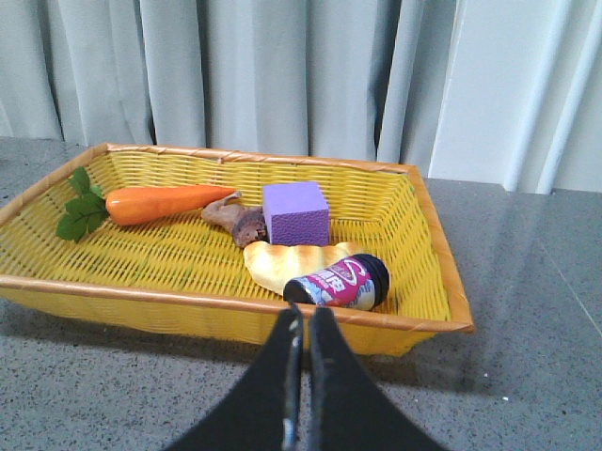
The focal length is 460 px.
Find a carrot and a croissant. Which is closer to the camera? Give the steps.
Carrot: at (130, 206), depth ~ 49.6 cm
Croissant: at (273, 263), depth ~ 41.6 cm
Compare the depths: 41.6 < 49.6
Closer to the camera: croissant
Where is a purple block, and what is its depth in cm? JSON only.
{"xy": [295, 207], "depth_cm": 45.6}
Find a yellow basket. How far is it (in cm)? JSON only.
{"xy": [170, 274], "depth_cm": 44.5}
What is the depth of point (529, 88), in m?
0.641
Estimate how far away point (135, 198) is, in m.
0.500
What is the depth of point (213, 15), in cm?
65.3
